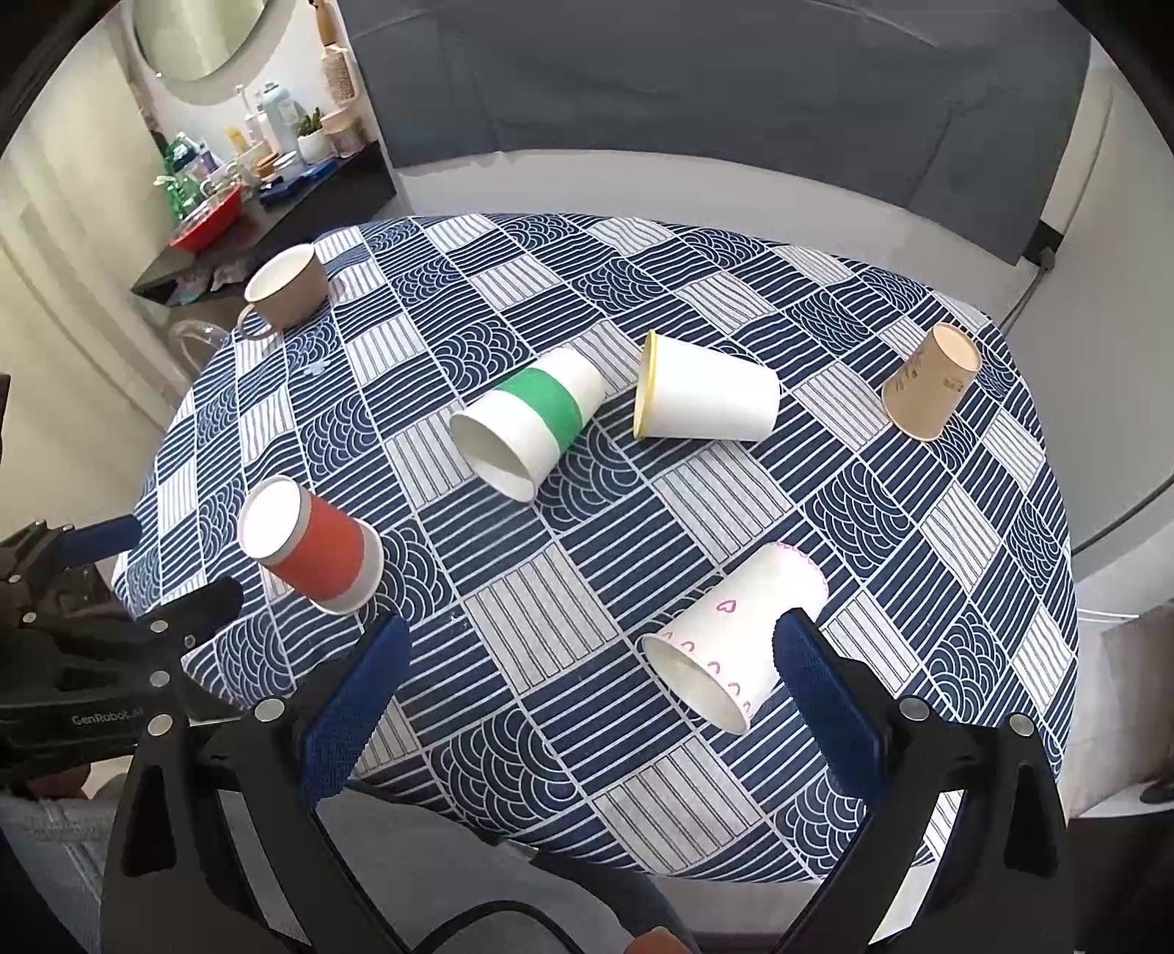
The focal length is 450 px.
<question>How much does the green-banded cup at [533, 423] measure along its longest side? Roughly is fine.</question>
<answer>11 centimeters.</answer>
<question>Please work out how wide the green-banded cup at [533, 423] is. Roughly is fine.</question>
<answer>6 centimeters.</answer>
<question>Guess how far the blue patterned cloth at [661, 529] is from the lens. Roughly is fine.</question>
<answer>29 centimeters.</answer>
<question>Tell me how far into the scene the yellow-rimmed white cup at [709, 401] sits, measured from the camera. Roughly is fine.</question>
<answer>27 centimeters.</answer>
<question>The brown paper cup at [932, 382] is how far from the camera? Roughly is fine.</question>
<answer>26 centimeters.</answer>
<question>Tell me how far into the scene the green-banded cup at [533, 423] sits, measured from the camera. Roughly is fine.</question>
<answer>26 centimeters.</answer>
